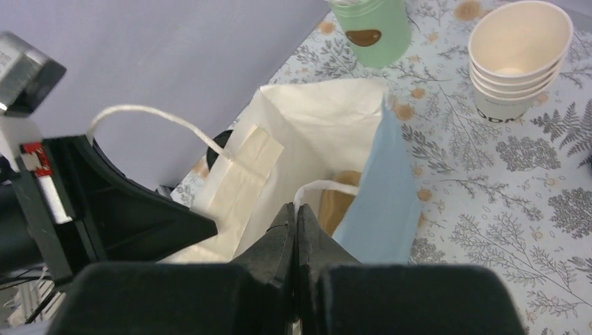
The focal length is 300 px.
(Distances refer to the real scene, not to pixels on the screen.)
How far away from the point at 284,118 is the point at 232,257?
0.447ft

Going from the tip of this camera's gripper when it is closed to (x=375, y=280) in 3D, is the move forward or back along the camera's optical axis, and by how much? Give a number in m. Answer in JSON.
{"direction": "back", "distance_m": 0.117}

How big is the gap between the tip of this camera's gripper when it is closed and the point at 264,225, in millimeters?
144

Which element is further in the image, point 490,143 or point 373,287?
point 490,143

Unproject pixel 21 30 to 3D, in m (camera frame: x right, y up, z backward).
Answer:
(-0.378, 0.192, -0.408)

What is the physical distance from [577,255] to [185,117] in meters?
0.690

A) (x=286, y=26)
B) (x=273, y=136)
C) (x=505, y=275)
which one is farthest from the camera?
(x=286, y=26)

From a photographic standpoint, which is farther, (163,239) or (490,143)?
(490,143)

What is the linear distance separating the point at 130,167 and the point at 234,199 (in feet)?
1.666

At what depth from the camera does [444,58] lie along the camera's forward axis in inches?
19.67

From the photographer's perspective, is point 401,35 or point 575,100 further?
point 401,35

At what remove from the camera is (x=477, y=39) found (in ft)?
1.097

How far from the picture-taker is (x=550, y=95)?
1.374 ft

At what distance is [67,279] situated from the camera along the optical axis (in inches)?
7.11

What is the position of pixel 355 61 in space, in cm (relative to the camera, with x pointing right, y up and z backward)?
(10.9, 21.1, -57.8)

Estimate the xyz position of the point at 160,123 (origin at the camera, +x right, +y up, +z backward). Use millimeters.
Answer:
(-290, 100, -628)

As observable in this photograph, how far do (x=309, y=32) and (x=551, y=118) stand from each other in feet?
1.550

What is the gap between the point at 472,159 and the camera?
0.442m

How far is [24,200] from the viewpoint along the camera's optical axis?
0.555 ft

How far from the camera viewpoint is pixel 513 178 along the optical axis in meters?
0.413

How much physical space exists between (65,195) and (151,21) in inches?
16.56

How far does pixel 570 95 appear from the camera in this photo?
40.9 cm

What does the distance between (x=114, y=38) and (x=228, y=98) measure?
0.253 m

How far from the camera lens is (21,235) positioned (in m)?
0.176

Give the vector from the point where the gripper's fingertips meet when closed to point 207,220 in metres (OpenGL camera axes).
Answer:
(-0.073, -0.022, -0.096)

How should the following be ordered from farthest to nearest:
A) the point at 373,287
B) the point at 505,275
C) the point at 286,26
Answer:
the point at 286,26
the point at 505,275
the point at 373,287

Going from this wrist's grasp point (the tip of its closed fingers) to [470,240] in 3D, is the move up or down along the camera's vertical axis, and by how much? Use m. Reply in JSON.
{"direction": "down", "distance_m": 0.078}
